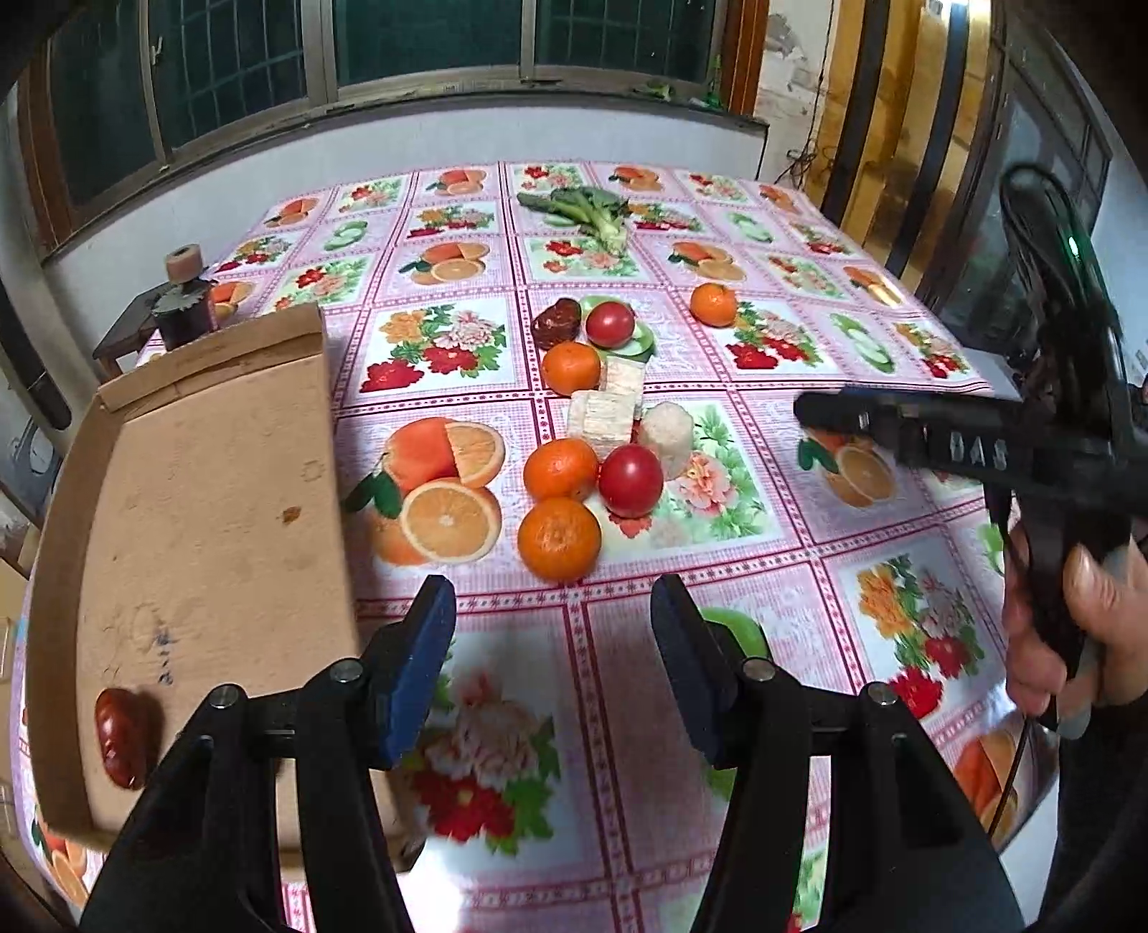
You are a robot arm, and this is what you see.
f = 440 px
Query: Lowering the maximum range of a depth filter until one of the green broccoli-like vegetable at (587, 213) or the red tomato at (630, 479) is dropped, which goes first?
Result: the green broccoli-like vegetable
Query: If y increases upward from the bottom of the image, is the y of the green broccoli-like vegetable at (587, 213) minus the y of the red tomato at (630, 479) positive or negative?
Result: positive
